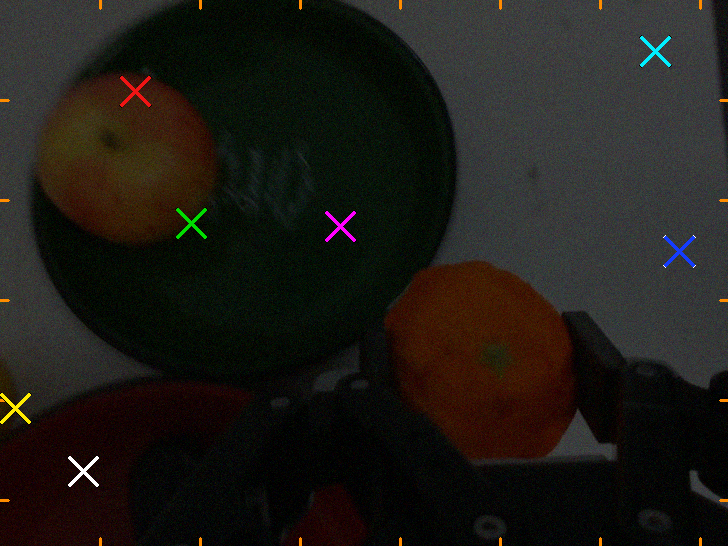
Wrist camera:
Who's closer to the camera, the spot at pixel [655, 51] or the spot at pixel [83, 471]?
The spot at pixel [83, 471]

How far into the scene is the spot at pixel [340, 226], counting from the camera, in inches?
14.8 inches

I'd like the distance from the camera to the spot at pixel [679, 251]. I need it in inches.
14.6 inches

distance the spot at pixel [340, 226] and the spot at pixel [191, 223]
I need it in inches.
3.2 inches

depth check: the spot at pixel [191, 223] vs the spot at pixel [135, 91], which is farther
The spot at pixel [191, 223]

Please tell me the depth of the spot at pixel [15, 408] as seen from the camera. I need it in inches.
14.1 inches

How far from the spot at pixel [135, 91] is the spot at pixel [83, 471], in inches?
7.3 inches

